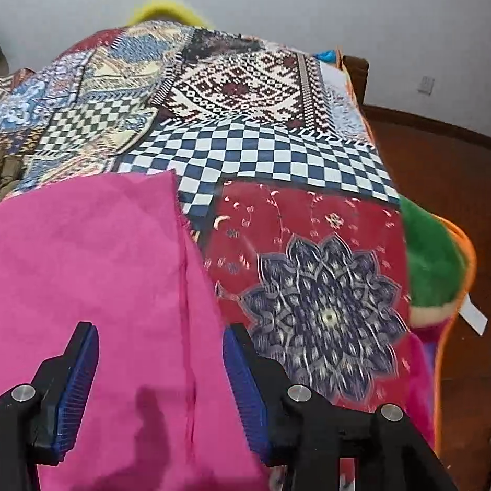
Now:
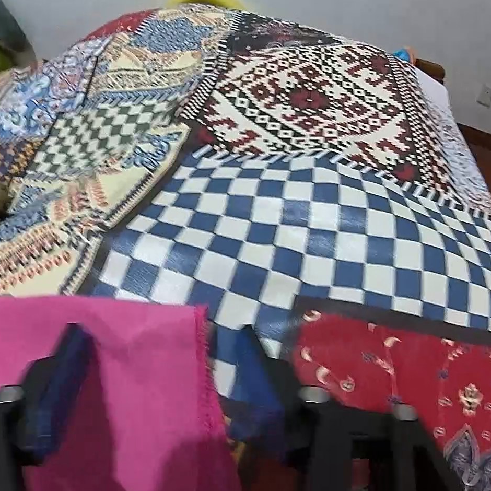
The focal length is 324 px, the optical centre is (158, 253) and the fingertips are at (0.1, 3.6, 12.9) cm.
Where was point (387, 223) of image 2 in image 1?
[270, 144]
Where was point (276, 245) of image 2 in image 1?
[208, 158]
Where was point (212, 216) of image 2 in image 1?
[173, 149]
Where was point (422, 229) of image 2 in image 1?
[293, 145]
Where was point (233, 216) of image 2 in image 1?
[185, 148]
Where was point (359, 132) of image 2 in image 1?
[265, 105]
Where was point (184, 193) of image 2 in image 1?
[157, 141]
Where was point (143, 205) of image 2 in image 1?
[134, 147]
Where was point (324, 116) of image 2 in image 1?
[243, 98]
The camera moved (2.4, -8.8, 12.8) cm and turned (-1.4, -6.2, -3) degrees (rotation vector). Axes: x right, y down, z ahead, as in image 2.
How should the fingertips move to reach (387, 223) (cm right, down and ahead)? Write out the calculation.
Match in image 1: (270, 144)
Lens distortion: too large to triangulate
Depth ≈ 14.2 cm
Right of the camera ≈ 12.3 cm
Down from the camera ≈ -1.6 cm
From the fingertips = (right, down, depth) - fingertips = (12.3, -1.6, 14.2) - (0.1, 3.6, 12.9) = (12.2, -5.2, 1.3) cm
Between the fingers? no
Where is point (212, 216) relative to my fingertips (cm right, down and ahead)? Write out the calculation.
Match in image 1: (173, 149)
Lens distortion: too large to triangulate
Depth ≈ 16.9 cm
Right of the camera = (x - centre x) × depth / focal length = (212 - 158) × 16.9 / 324 = 2.8 cm
Down from the camera = (y - centre y) × depth / focal length = (216 - 253) × 16.9 / 324 = -1.9 cm
From the fingertips = (right, down, depth) - fingertips = (2.8, -1.9, 16.9) - (0.1, 3.6, 12.9) = (2.7, -5.5, 4.0) cm
Between the fingers? no
